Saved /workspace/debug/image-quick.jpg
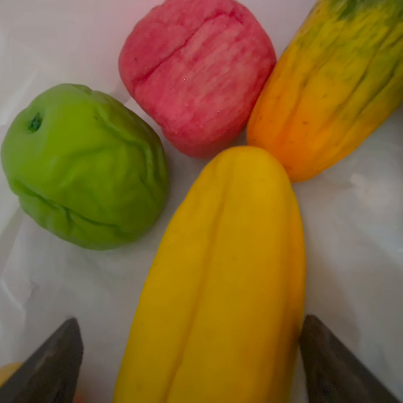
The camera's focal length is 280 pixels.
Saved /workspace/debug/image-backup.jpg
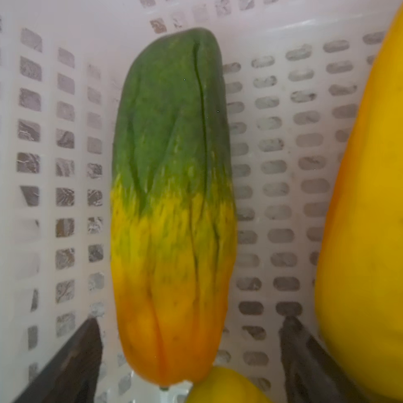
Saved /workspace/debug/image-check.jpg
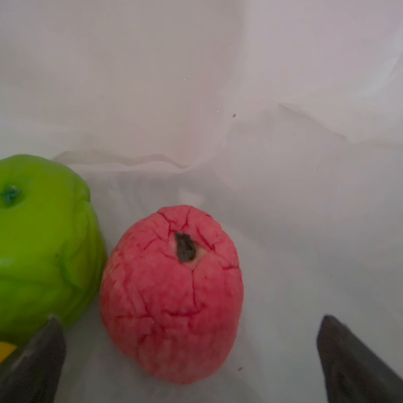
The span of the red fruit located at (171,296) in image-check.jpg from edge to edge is 2 inches.
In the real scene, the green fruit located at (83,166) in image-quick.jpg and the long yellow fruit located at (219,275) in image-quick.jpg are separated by 3 inches, point to point.
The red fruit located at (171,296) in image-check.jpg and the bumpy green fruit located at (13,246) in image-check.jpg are 3 inches apart.
